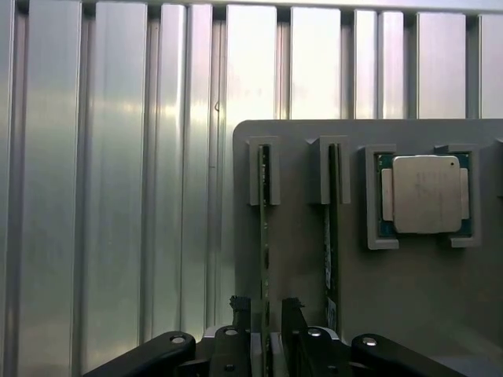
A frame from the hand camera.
Operator: How wide is the processor chip where the fingers would close on it?
Robot: About 0.050 metres.
Operator: Give me the range from the camera to the grey holder tray.
Robot: About 0.180 metres.
